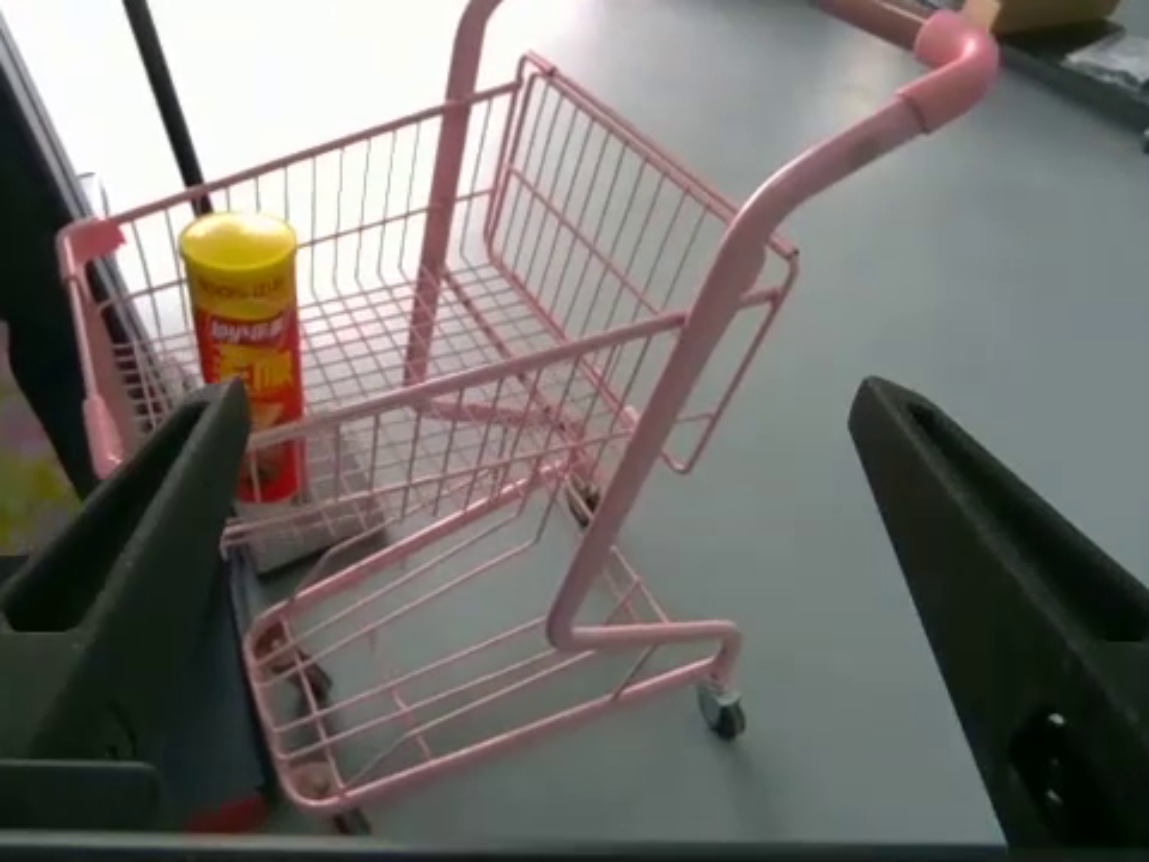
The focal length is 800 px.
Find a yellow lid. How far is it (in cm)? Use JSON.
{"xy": [230, 240], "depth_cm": 48.3}
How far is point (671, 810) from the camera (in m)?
1.005
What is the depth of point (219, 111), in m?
2.408
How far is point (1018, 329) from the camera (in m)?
1.683
